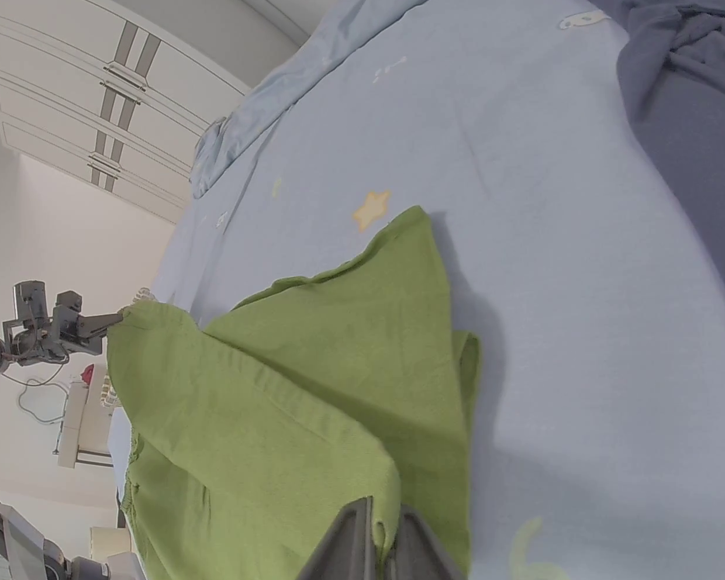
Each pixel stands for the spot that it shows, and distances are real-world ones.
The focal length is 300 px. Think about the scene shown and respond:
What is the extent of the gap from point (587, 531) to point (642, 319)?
2.86 inches

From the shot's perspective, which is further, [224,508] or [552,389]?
[224,508]

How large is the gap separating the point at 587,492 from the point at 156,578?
1.231 feet

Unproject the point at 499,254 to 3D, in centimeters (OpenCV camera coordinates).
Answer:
(6.2, -1.8, 13.1)

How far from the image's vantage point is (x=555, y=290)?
0.107m

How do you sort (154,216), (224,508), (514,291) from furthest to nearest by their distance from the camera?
(154,216) > (224,508) > (514,291)

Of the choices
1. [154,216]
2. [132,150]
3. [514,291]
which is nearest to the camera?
[514,291]

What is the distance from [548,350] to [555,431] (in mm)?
29

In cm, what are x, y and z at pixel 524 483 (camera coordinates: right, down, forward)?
(5.6, 6.3, 8.1)

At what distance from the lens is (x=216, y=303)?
1.202 feet

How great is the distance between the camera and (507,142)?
159mm

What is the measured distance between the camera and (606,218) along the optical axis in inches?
4.08

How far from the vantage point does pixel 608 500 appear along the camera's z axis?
6.1cm

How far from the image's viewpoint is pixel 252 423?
6.14 inches

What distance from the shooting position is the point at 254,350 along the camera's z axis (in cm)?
18.5

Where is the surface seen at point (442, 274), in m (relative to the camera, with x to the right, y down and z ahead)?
(0.036, -0.008, 0.138)

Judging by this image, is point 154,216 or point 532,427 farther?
point 154,216

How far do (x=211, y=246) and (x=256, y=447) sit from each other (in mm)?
457

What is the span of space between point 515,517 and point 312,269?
0.664ft

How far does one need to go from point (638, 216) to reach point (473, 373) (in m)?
0.094

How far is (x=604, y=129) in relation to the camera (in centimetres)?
12.0

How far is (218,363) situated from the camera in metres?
0.192

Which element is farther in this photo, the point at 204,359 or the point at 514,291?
the point at 204,359
